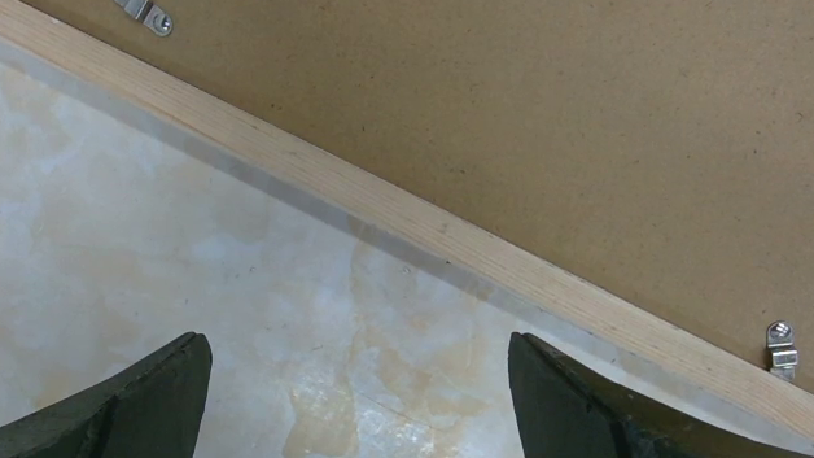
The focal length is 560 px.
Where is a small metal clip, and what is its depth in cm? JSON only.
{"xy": [778, 335], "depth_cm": 19.2}
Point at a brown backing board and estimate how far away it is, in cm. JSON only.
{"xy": [640, 113], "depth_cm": 18.2}
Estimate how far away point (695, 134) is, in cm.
18.2
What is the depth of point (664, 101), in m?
0.18
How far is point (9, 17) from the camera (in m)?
0.20
